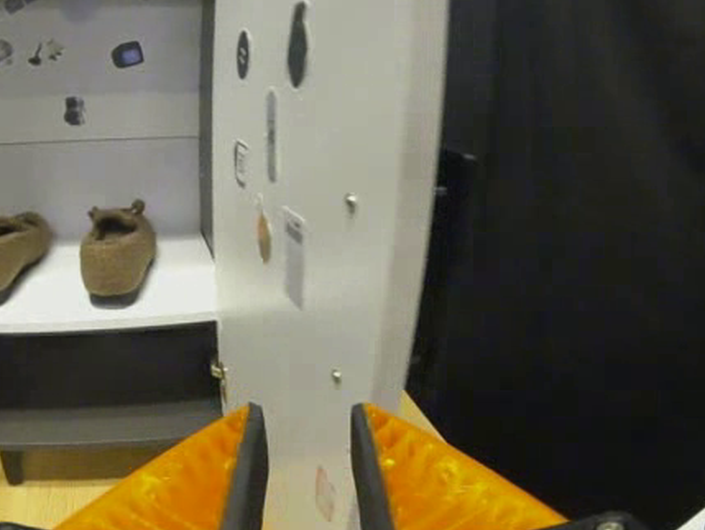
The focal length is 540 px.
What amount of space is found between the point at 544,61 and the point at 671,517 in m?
1.138

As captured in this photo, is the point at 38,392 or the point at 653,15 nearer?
the point at 38,392

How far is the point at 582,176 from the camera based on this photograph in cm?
98.3

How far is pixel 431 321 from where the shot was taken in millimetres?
1260

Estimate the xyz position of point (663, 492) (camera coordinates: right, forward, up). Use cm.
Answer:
(64.4, 88.4, -56.6)

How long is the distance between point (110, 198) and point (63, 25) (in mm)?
294

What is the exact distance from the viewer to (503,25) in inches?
40.31

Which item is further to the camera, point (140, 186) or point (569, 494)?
point (569, 494)

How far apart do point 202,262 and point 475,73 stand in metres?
0.757

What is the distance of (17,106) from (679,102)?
1050 millimetres

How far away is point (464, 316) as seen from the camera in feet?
4.307

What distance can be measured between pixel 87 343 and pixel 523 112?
3.184ft

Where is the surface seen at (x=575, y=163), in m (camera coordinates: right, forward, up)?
(0.448, 0.990, 0.214)

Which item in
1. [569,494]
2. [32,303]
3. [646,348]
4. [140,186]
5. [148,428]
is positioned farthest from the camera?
[569,494]

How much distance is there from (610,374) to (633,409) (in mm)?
100

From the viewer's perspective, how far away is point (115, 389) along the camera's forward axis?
0.647 metres

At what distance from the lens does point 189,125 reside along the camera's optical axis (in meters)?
0.717

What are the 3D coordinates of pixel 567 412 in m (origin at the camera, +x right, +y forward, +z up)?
(0.475, 1.088, -0.384)

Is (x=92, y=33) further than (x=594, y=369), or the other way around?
(x=594, y=369)

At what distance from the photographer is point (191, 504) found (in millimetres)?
100

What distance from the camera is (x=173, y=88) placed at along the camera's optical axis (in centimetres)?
68.5

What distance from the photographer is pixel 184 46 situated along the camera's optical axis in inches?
26.23

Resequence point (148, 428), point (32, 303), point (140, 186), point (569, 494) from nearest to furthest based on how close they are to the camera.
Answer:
point (32, 303) → point (148, 428) → point (140, 186) → point (569, 494)
